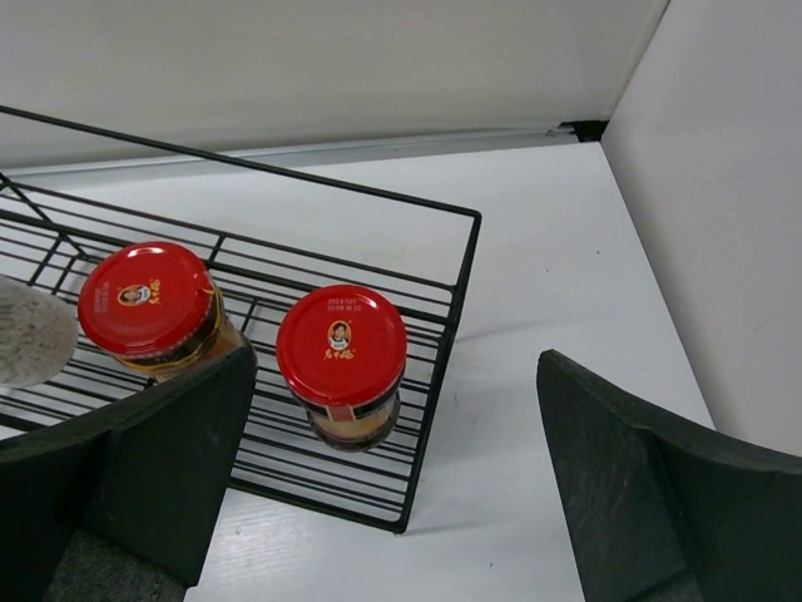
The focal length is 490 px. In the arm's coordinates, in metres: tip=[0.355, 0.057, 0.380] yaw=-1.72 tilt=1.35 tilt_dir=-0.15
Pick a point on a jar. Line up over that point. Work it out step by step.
Jar: pixel (341, 341)
Spot straight below the gripper: (401, 490)
Gap right in the picture ≈ -0.029 m
Gap up in the picture ≈ 0.042 m
Picture right, in the arm's axes = (cos(yaw), sin(yaw)) = (cos(-1.72), sin(-1.72)) = (-0.149, -0.989)
Picture up, in the arm's axes = (-sin(yaw), cos(yaw)) = (0.989, -0.149)
Move = gap right × picture right + gap up × picture up = -0.029 × (-0.149, -0.989) + 0.042 × (0.989, -0.149) = (0.046, 0.022) m
Goal = tip + move = (0.355, 0.057) + (0.046, 0.022) = (0.401, 0.079) m
Length of the move = √(0.046² + 0.022²) = 0.051 m
Lined up already (within 0.02 m)? 0.051 ≥ 0.02, so no
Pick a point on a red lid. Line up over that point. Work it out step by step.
Red lid: pixel (145, 297)
Spot straight below the gripper: (401, 490)
Gap right in the picture ≈ -0.130 m
Gap up in the picture ≈ 0.062 m
Picture right, in the arm's axes = (cos(yaw), sin(yaw)) = (cos(-1.72), sin(-1.72)) = (-0.149, -0.989)
Picture up, in the arm's axes = (-sin(yaw), cos(yaw)) = (0.989, -0.149)
Move = gap right × picture right + gap up × picture up = -0.130 × (-0.149, -0.989) + 0.062 × (0.989, -0.149) = (0.081, 0.119) m
Goal = tip + move = (0.355, 0.057) + (0.081, 0.119) = (0.436, 0.176) m
Length of the move = √(0.081² + 0.119²) = 0.144 m
Lined up already (within 0.02 m)? 0.144 ≥ 0.02, so no
